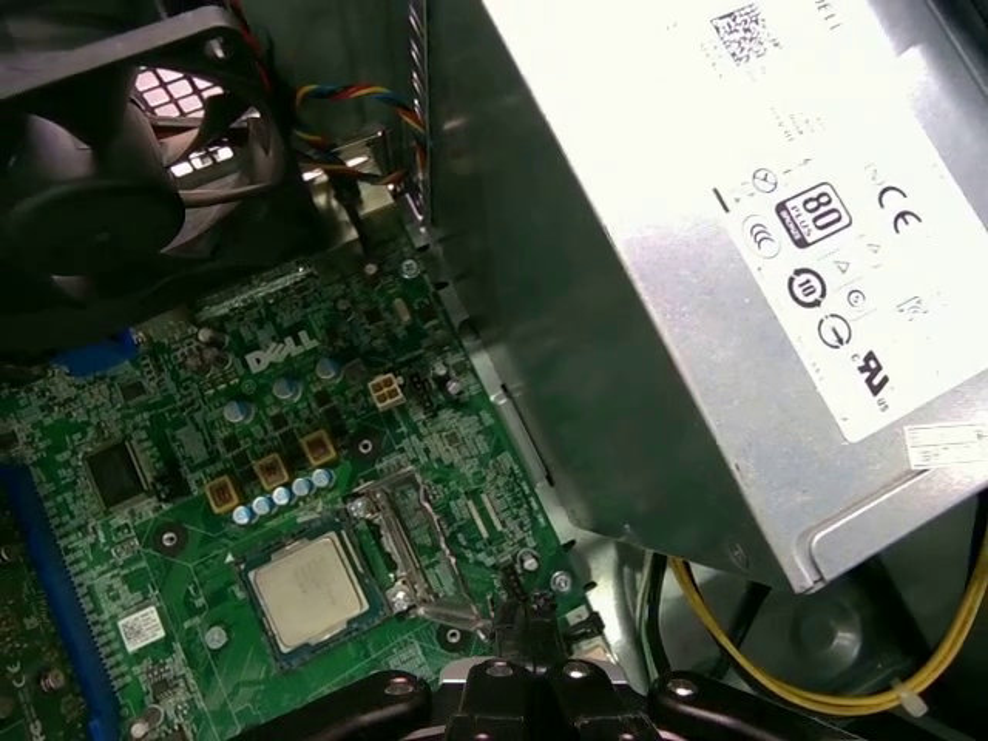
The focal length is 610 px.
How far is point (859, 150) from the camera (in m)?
0.10
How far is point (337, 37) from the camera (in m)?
0.15
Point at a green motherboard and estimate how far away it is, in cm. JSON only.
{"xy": [289, 502], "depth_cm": 21.6}
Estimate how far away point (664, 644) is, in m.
0.23
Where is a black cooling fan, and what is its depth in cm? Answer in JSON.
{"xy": [115, 235], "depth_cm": 13.7}
